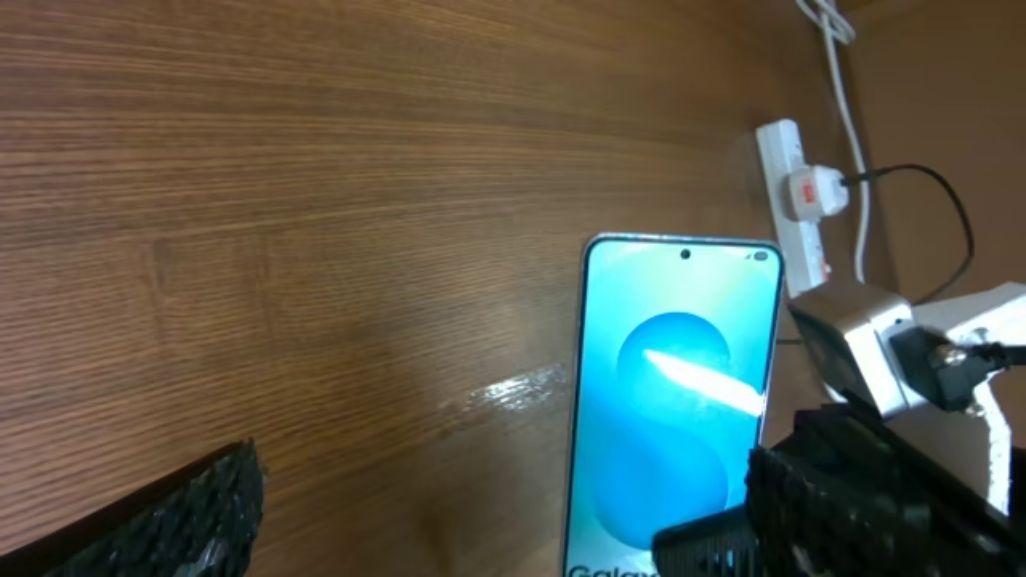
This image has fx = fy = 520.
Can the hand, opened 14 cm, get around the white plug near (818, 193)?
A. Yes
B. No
A.
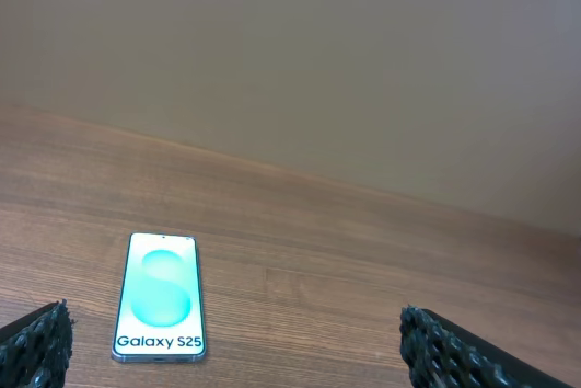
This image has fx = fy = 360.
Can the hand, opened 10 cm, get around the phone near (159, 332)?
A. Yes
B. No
A.
